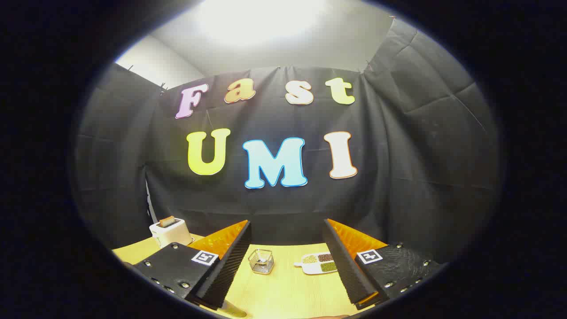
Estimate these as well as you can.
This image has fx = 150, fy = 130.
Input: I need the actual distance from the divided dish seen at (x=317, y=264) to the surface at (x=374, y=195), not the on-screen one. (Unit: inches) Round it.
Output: About 22 inches apart.
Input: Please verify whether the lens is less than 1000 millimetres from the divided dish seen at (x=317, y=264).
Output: yes
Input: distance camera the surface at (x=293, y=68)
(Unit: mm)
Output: Around 829 millimetres.
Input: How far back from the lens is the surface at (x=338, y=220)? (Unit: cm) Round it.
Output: Close to 75 centimetres.
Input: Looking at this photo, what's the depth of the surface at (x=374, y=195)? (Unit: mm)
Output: Looks like 745 millimetres.
